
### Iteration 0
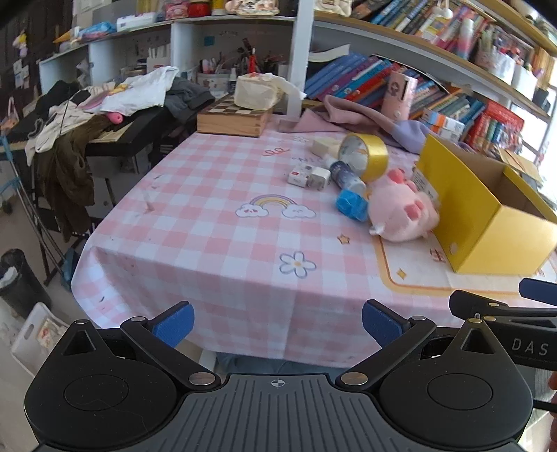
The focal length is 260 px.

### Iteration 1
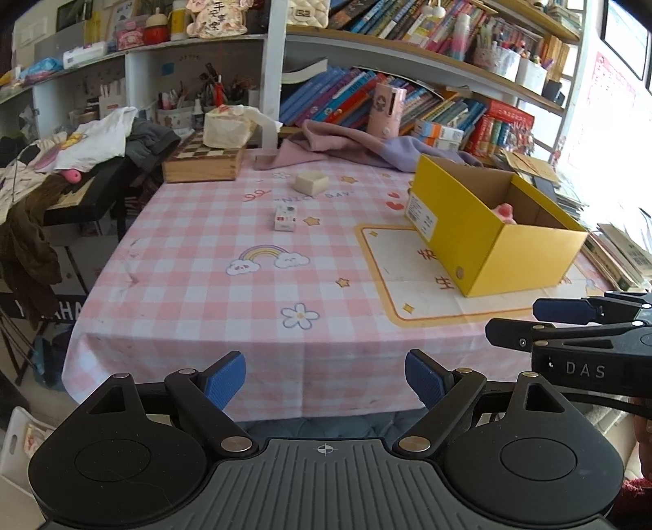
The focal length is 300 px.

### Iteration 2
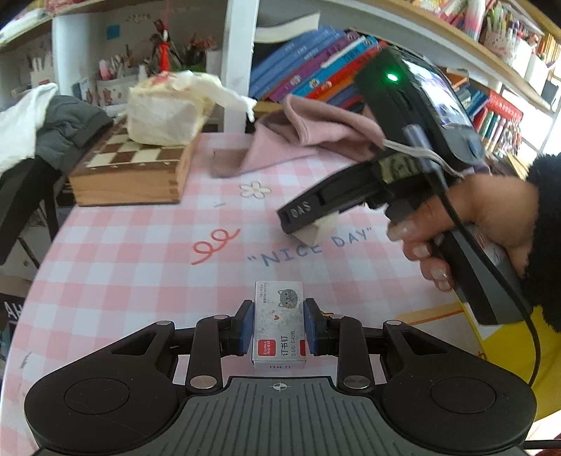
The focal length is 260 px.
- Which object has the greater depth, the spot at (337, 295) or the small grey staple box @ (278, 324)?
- the spot at (337, 295)
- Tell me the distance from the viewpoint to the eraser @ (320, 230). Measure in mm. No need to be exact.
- 261 mm
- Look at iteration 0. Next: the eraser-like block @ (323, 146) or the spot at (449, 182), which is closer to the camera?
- the spot at (449, 182)
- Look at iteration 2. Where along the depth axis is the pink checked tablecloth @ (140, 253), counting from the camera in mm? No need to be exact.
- 234 mm
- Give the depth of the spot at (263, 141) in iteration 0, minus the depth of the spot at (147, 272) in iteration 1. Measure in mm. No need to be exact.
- 188 mm
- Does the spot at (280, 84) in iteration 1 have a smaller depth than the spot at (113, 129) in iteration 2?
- no
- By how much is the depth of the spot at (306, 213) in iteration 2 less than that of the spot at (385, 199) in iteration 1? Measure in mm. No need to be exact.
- 391 mm
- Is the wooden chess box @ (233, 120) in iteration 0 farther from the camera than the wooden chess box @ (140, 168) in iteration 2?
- yes
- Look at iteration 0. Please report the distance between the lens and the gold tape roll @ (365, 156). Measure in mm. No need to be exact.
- 377 mm
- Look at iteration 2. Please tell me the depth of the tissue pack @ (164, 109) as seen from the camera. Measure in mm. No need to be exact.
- 251 mm
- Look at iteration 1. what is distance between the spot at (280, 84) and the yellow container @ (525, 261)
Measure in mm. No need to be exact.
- 652 mm
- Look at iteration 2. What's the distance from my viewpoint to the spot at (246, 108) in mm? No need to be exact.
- 263 mm
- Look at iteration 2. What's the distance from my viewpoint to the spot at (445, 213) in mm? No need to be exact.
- 120 mm
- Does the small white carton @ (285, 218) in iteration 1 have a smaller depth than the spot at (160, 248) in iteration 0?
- no
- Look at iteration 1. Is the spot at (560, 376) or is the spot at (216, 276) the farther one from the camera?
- the spot at (216, 276)
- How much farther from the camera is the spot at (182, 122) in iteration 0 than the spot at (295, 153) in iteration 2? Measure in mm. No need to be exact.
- 247 mm
